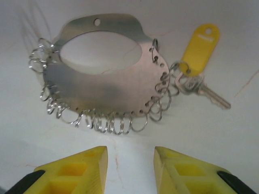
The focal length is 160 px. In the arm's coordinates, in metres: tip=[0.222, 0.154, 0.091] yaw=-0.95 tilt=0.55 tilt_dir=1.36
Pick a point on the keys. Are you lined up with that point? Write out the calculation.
Keys: pixel (201, 42)
Spot straight below the gripper: (159, 124)
Error right in the image ≈ 0.038 m
Error up in the image ≈ 0.080 m
Image right, in the arm's axes = (cos(yaw), sin(yaw)) = (cos(-0.95), sin(-0.95)) = (0.582, -0.813)
Image up, in the arm's axes = (-sin(yaw), cos(yaw)) = (0.813, 0.582)
Move = error right · image right + error up · image up = 0.038 · (0.582, -0.813) + 0.080 · (0.813, 0.582) = (0.087, 0.016) m
New position = tip + move = (0.222, 0.154) + (0.087, 0.016) = (0.309, 0.170) m
Length of the move = √(0.087² + 0.016²) = 0.088 m
Lined up (within 0.02 m)? 0.088 ≥ 0.02, so no
